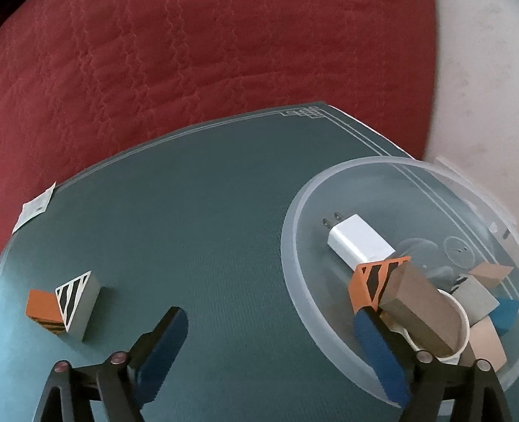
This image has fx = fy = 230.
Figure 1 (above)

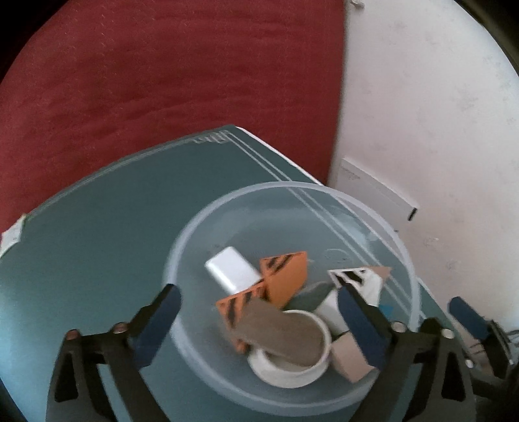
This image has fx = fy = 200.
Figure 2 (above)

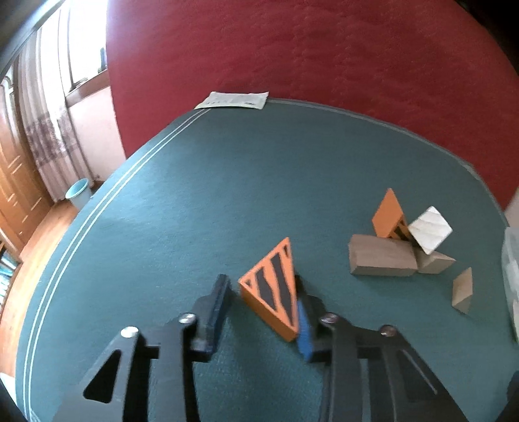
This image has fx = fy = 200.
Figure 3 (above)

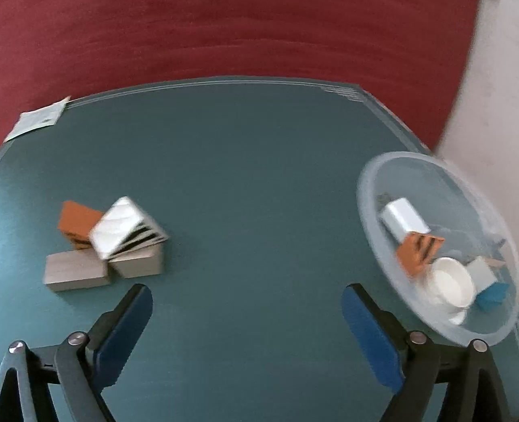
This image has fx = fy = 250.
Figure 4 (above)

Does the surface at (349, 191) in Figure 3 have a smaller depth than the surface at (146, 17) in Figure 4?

Yep.

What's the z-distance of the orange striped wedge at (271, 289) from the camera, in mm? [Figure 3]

100

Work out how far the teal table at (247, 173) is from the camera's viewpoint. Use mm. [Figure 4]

250

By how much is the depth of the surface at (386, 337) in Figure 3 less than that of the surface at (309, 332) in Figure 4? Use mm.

88

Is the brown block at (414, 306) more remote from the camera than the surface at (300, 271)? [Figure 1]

Nope.

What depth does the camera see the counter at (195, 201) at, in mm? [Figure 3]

178

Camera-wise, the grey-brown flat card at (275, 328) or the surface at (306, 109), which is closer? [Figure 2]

grey-brown flat card at (275, 328)

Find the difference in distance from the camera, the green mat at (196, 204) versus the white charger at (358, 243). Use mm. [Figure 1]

94

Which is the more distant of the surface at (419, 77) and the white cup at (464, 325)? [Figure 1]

surface at (419, 77)

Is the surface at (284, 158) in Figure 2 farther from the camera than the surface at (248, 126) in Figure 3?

Yep.

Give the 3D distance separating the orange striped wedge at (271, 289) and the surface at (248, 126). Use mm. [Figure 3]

268

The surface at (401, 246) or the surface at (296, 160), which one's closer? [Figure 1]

surface at (401, 246)

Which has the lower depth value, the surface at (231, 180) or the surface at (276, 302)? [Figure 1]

surface at (276, 302)

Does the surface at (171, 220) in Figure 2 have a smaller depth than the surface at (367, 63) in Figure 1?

Yep.

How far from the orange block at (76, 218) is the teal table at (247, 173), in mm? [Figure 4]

166

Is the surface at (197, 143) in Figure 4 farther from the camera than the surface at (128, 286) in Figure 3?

Yep.

